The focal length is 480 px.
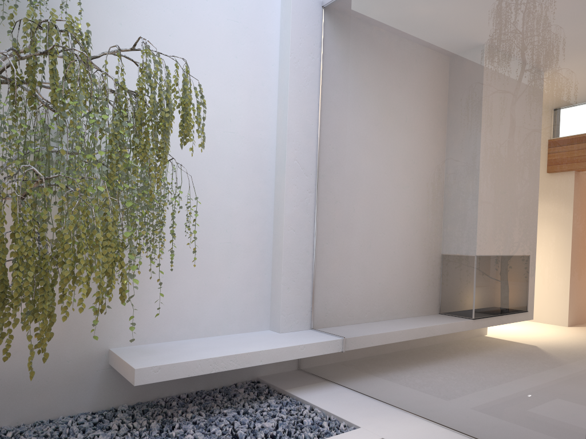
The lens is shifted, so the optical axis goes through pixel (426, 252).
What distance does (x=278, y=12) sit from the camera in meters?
4.06

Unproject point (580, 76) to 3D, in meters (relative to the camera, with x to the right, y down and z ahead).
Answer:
(0.74, -0.87, 2.39)

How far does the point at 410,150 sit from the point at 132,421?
2.51m

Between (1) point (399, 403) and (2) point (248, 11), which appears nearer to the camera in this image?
(1) point (399, 403)

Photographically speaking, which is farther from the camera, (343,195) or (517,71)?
(343,195)

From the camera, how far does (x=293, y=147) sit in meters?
4.00

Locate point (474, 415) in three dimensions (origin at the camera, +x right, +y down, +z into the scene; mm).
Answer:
(289, 970, 2846)

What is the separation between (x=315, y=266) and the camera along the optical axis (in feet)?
13.6

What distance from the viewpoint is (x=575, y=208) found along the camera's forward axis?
240cm

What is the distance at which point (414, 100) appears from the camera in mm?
3276

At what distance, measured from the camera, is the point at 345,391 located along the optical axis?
3714mm

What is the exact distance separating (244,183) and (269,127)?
21.1 inches

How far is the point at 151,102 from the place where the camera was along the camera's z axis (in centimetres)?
239

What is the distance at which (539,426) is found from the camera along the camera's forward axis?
8.28 feet

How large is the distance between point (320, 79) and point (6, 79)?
93.8 inches

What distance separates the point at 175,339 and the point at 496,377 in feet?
7.99

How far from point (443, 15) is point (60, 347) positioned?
10.6 ft

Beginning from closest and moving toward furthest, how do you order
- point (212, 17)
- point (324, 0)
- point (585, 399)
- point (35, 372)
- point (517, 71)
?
point (585, 399), point (517, 71), point (35, 372), point (212, 17), point (324, 0)

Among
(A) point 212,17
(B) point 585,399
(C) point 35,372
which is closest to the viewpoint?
(B) point 585,399

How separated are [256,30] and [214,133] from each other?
0.94m

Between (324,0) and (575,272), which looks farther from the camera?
(324,0)

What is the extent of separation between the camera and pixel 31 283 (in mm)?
1929

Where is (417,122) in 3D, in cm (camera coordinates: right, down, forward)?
(-9, -88, 325)
